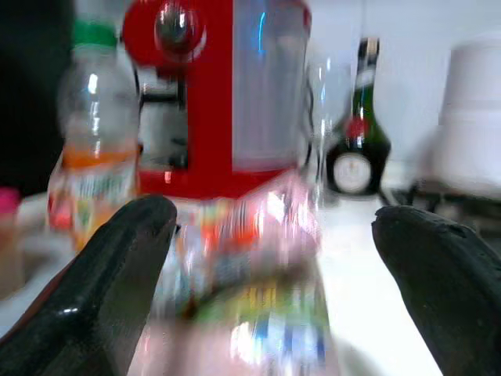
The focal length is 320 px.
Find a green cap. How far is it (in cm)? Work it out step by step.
Location: (89, 33)
Edge pixels: (94, 44), (95, 21)
Apparent span = √((95 - 94)² + (44 - 21)²) = 23 px
True span ≈ 1.6 cm
Depth = focal length × true span / apparent span = 320 × 1.6 / 23 = 22.3 cm
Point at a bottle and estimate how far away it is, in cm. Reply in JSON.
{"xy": [92, 182], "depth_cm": 22.9}
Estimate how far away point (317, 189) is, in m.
0.477
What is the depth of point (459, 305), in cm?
6.6
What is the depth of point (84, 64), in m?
0.224
